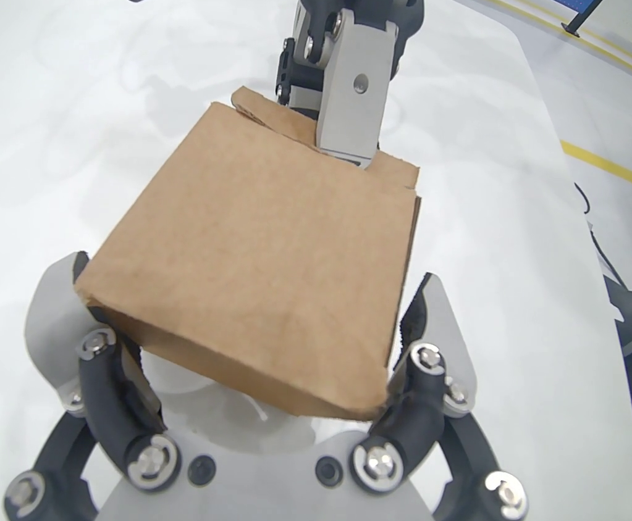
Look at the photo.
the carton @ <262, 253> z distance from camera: 3 in
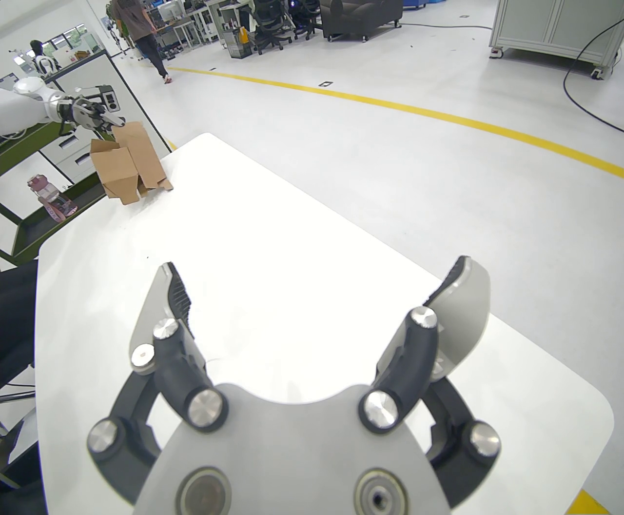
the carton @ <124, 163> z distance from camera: 21 in
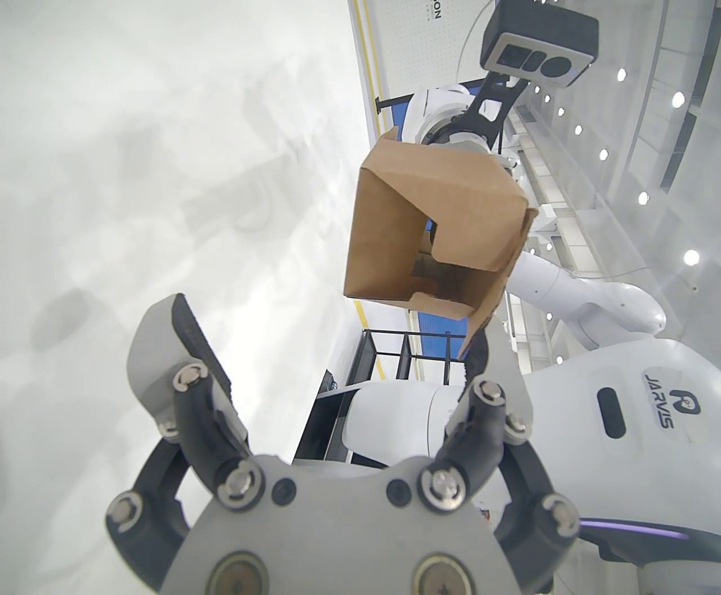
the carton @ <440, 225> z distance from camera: 5 in
